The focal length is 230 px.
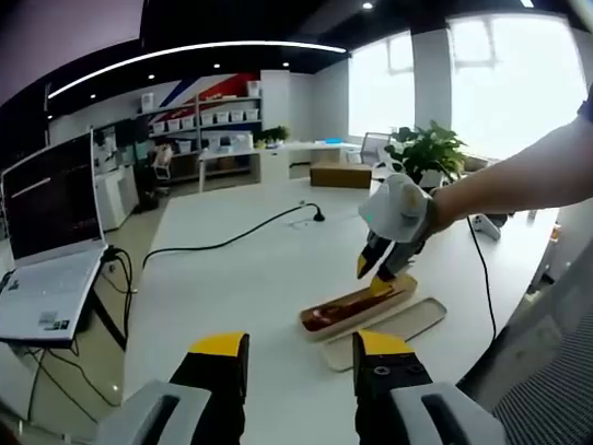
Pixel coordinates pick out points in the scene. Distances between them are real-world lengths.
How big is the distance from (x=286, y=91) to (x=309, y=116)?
38.17 inches

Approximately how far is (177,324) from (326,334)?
10.27 inches

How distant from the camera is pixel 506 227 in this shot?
0.635m

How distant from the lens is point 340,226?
27.54 inches

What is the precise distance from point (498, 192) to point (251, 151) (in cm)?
320.2

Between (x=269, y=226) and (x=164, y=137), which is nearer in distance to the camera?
(x=269, y=226)

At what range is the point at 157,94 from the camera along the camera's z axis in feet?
14.898

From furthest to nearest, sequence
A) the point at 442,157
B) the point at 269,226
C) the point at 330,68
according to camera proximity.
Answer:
the point at 330,68
the point at 442,157
the point at 269,226

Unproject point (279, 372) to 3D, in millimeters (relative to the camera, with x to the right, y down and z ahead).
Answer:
(-26, 205, 270)

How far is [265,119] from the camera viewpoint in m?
5.532

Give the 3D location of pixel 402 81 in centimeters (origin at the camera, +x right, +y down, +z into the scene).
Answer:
(168.2, -232.3, 298.0)

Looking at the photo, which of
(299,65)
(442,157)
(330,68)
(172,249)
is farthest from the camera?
(299,65)

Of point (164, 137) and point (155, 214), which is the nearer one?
point (155, 214)

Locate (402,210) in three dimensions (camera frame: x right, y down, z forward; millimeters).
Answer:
(114, -13, 232)

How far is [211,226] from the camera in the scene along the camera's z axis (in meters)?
0.735

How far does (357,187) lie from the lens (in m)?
1.099

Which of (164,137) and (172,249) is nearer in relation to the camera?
(172,249)

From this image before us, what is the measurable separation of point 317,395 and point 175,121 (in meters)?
6.238

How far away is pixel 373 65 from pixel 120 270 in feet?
16.729

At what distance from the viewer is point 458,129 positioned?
223.2 cm

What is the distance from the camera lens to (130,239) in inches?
99.22

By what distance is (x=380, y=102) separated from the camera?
3603mm

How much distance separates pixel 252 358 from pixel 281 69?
6666 mm
